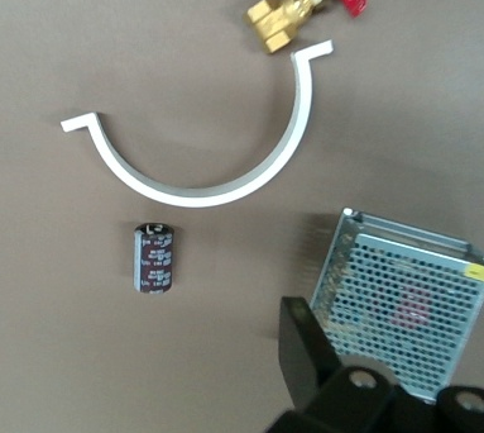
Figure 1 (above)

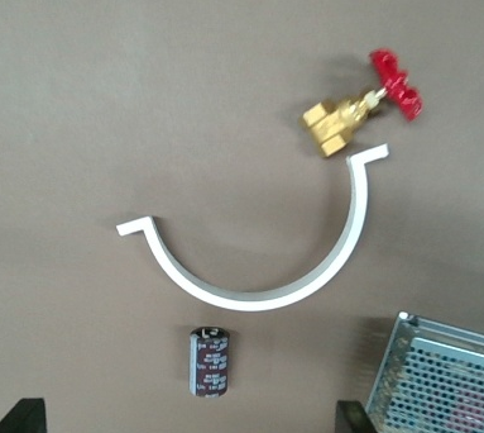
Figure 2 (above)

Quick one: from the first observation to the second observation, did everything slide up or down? Down
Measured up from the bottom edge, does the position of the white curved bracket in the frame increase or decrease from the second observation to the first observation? Increase
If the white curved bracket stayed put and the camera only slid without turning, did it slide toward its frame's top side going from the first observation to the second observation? Yes
